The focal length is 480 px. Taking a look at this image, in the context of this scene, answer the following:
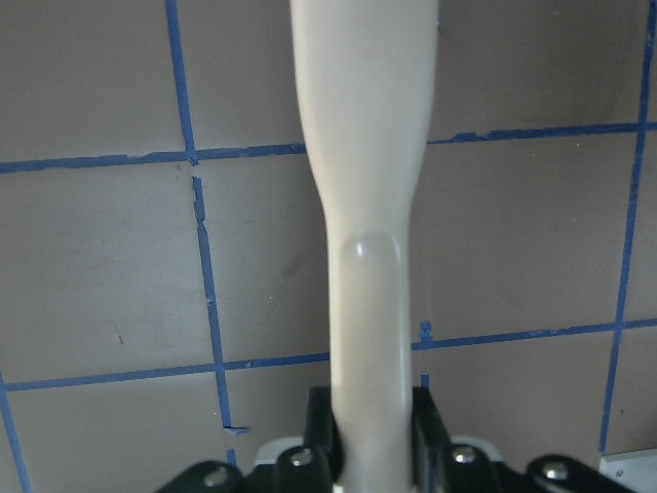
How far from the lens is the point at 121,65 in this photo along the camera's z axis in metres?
0.453

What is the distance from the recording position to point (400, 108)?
0.408 feet

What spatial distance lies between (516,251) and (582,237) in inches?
3.12

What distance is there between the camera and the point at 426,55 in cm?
12.6

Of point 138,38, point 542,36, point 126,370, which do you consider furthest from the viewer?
point 126,370

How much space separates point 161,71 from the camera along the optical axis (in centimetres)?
45.8

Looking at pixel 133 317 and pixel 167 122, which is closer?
pixel 167 122

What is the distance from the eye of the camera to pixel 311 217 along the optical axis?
0.511 m

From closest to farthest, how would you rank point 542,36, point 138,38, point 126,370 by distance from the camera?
point 138,38 < point 542,36 < point 126,370

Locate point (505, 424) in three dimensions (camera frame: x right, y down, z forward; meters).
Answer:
(0.222, 0.225, 0.607)

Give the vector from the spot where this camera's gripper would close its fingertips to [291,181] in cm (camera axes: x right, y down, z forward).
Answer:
(-5.5, -12.8, 33.8)

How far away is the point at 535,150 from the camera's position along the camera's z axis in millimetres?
517

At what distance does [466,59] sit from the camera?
0.485 metres

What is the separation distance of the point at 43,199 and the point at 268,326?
0.264 m

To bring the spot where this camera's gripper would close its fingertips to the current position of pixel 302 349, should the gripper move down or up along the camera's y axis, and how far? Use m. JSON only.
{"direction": "down", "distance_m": 0.060}

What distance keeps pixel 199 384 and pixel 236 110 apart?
1.012 ft

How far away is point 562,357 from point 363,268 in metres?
0.552

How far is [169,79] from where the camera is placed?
1.513ft

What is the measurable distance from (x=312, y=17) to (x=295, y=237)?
0.397 m

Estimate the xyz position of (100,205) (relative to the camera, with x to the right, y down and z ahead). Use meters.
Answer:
(-0.236, -0.043, 0.485)

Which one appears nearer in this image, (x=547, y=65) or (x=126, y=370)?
(x=547, y=65)

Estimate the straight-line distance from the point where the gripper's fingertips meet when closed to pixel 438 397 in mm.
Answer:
461

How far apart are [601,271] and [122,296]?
0.547 metres

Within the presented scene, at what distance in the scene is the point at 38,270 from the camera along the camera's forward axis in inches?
19.49

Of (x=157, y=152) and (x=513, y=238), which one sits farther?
(x=513, y=238)

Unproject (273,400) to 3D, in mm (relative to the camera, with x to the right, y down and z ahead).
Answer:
(-68, 179, 563)

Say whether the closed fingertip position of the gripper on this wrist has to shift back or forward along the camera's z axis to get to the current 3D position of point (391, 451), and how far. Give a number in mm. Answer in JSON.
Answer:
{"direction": "back", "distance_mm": 26}
